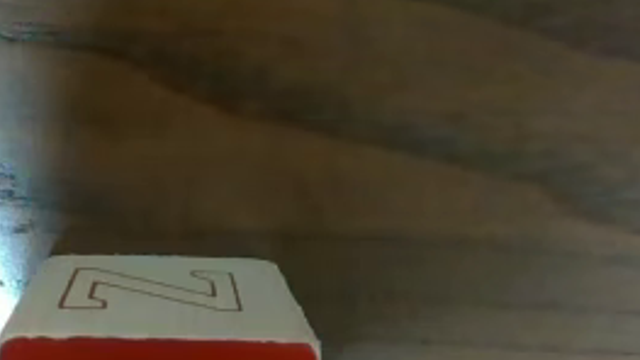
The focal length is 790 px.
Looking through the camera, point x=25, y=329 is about 0.07 m away.
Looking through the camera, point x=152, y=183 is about 0.10 m away.
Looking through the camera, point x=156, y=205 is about 0.10 m away.
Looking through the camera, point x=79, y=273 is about 0.09 m away.
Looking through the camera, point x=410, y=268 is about 0.11 m away.
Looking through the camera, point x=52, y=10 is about 0.09 m away.
